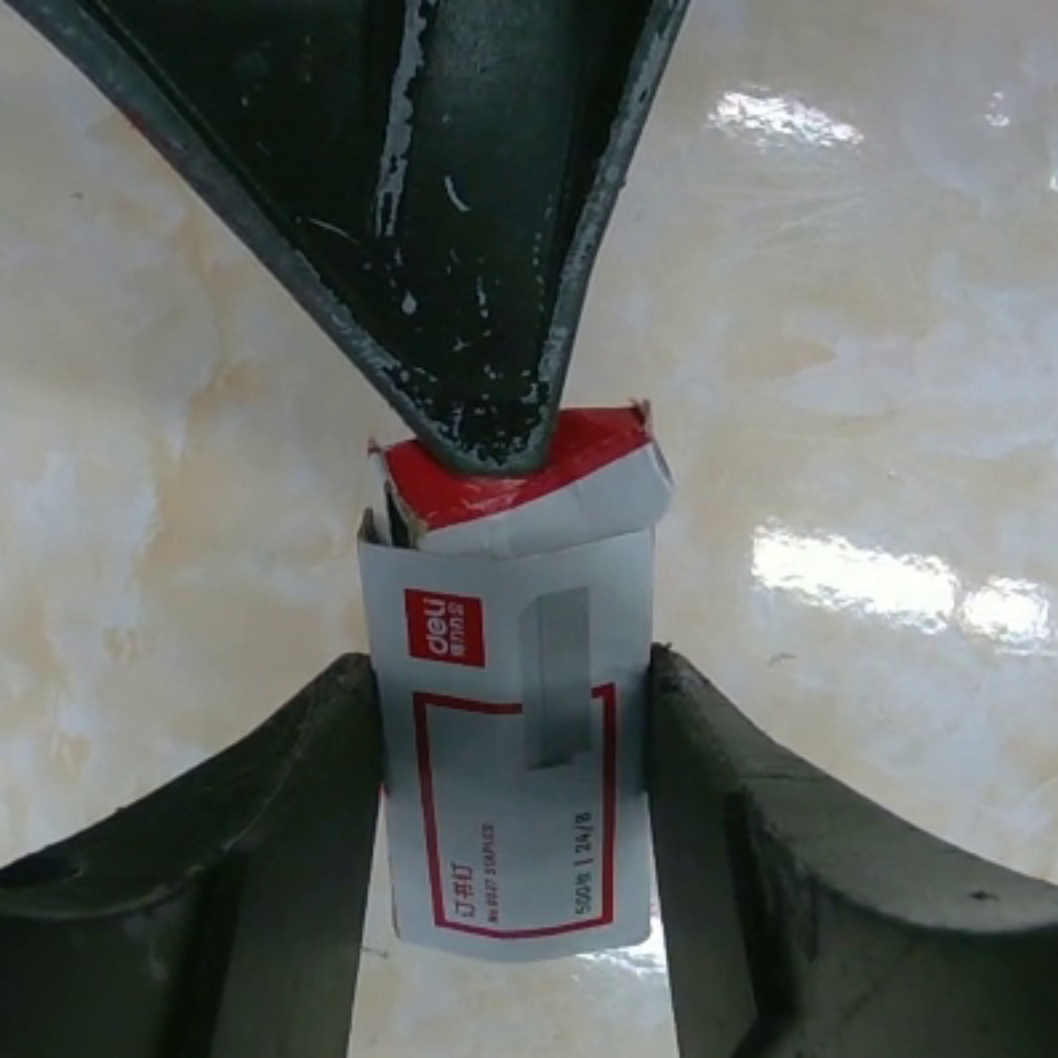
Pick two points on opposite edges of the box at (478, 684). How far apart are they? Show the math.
Actual span ≈ 3.4 cm
Endpoints: (379, 684), (643, 684)
Span in pixels = 643 - 379 = 264 px
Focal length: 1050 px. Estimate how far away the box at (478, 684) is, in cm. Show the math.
Distance from the camera = focal length * actual span / span in pixels = 1050 * 3.4 / 264 = 13.5 cm
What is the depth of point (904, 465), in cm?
20.2
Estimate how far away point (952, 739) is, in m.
0.208
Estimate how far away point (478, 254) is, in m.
0.108
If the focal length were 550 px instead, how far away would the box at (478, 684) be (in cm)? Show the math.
Distance from the camera = focal length * actual span / span in pixels = 550 * 3.4 / 264 = 7.1 cm
